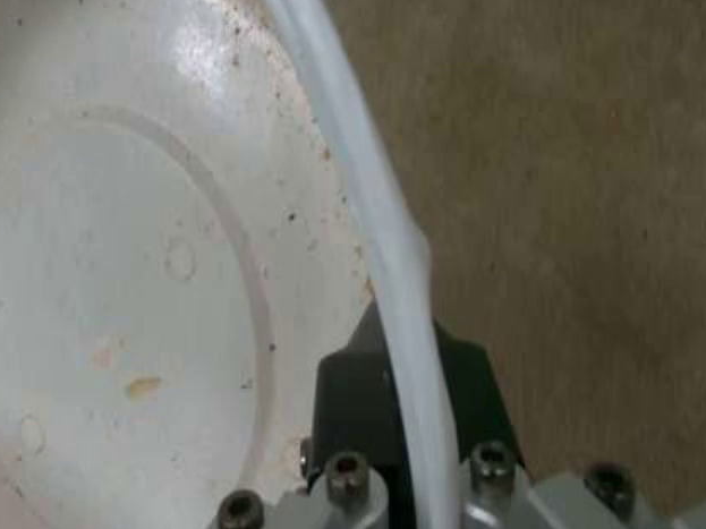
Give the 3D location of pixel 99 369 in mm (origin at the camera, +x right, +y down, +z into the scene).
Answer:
(-90, 28, 195)

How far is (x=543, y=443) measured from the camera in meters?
0.715

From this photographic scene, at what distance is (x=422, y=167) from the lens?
72.2cm

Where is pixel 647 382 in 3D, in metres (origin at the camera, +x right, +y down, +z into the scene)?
(0.351, 0.105, 0.660)

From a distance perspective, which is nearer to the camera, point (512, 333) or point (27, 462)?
point (27, 462)

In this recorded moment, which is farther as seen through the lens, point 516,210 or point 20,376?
point 516,210

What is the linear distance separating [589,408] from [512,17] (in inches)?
14.52

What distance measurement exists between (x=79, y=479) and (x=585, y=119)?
2.002 ft

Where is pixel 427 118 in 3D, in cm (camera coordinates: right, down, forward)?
(9.5, -13.9, 71.1)

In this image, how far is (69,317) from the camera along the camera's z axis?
0.641ft

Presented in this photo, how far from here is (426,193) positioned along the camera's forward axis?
72.5cm

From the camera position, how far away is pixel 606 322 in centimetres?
66.8

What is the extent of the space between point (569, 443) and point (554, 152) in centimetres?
27.5

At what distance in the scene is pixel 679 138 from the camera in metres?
0.618

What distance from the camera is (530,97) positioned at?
2.187ft

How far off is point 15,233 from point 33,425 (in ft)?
0.172

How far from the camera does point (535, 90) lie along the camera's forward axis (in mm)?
664

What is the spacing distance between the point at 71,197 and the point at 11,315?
0.041 m

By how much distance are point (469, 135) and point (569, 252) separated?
16.1cm

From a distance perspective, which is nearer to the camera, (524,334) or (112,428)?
(112,428)

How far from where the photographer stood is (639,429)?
669 mm
